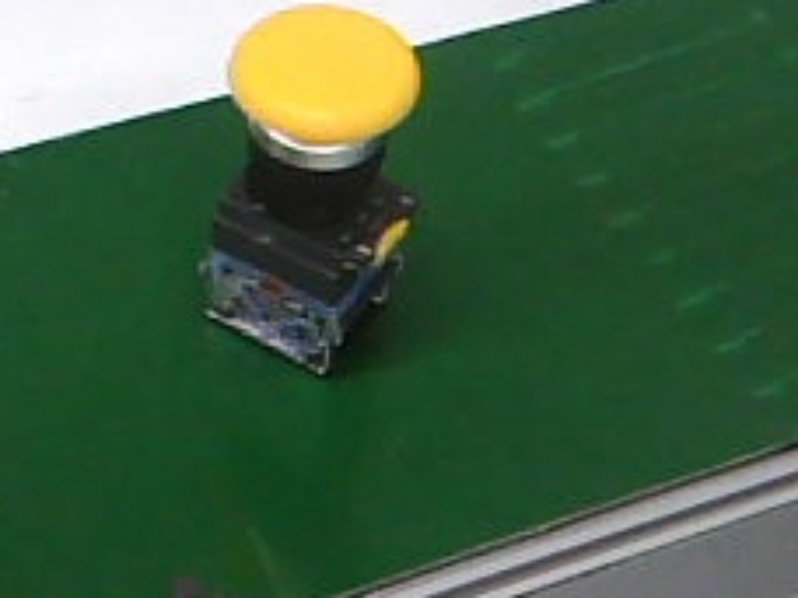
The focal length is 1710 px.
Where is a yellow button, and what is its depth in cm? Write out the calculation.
Location: (323, 75)
Edge pixels: (232, 75), (418, 75)
Span in the image = 418 - 232 = 186 px
True span: about 3.5 cm
Depth = focal length * true span / span in the image = 1710 * 3.5 / 186 = 32.2 cm
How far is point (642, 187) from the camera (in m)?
0.422
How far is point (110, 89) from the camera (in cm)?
54.9
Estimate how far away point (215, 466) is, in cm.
36.6
